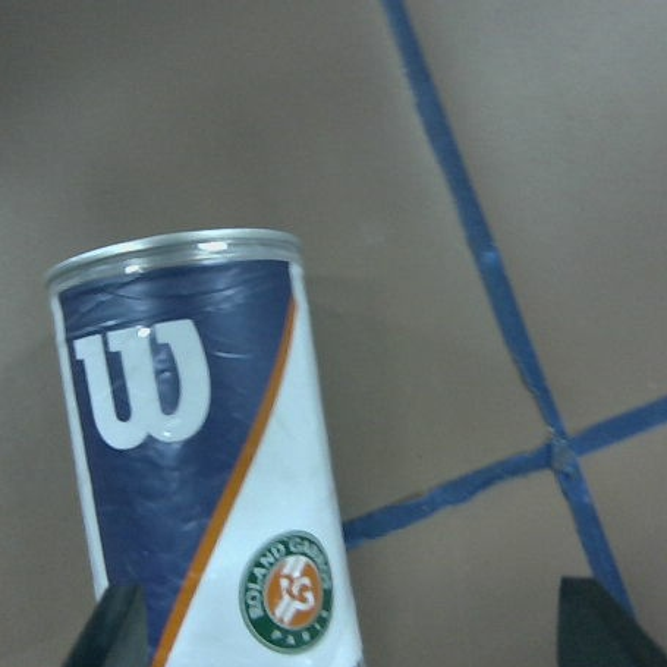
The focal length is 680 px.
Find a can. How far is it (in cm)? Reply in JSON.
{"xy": [197, 484], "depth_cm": 17.1}
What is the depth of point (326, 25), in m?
0.26
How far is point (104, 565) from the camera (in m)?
0.18
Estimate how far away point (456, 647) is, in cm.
24.8
